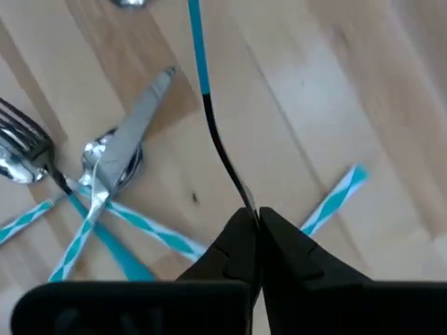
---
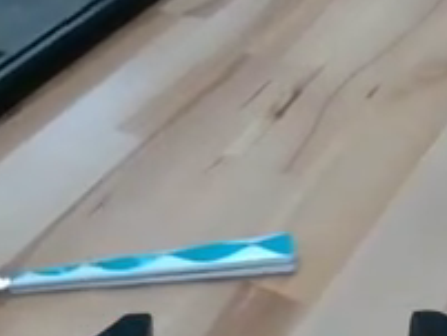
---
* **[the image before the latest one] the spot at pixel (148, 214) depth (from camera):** 206 mm
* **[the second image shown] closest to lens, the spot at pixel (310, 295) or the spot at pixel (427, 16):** the spot at pixel (310, 295)
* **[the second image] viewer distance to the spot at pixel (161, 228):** 324 mm
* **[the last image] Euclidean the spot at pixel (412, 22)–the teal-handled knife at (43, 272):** 258 mm
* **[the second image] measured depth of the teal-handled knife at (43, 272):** 308 mm
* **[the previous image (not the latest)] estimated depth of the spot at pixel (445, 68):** 180 mm
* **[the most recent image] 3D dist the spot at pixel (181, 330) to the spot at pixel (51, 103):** 196 mm
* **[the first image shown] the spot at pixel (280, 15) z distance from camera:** 188 mm
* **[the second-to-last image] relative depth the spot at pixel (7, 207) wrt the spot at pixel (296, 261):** 150 mm
